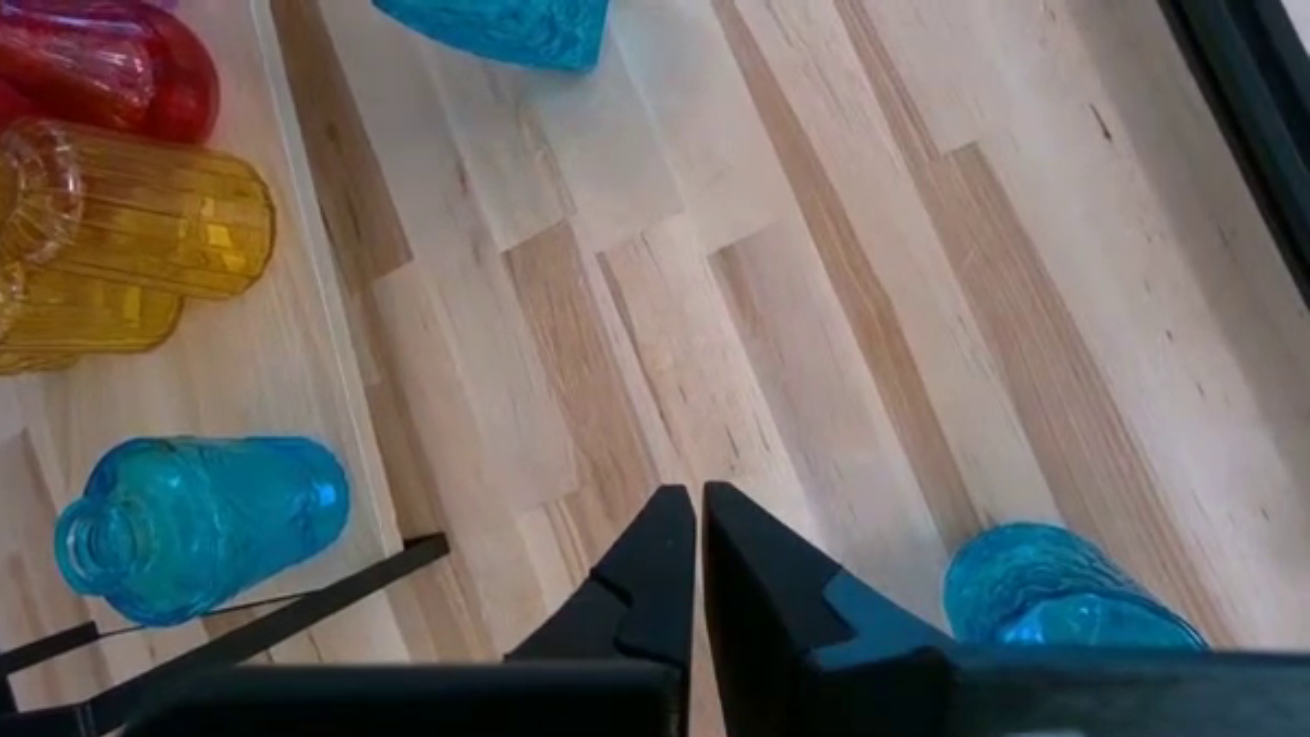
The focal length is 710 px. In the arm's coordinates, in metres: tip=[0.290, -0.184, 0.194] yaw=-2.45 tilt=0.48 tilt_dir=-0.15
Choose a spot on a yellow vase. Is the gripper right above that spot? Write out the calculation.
Yellow vase: at (105, 206)
Going straight down, the gripper lands at: (808, 436)
Gap right in the picture ≈ -0.240 m
Gap up in the picture ≈ 0.085 m
Picture right, in the arm's axes = (cos(yaw), sin(yaw)) = (cos(-2.45), sin(-2.45)) = (-0.770, -0.638)
Picture up, in the arm's axes = (-sin(yaw), cos(yaw)) = (0.638, -0.770)
Move = gap right × picture right + gap up × picture up = -0.240 × (-0.770, -0.638) + 0.085 × (0.638, -0.770) = (0.239, 0.088) m
New position = tip + move = (0.290, -0.184) + (0.239, 0.088) = (0.529, -0.096) m
Length of the move = √(0.239² + 0.088²) = 0.255 m
Lined up (within 0.02 m)? 0.255 ≥ 0.02, so no
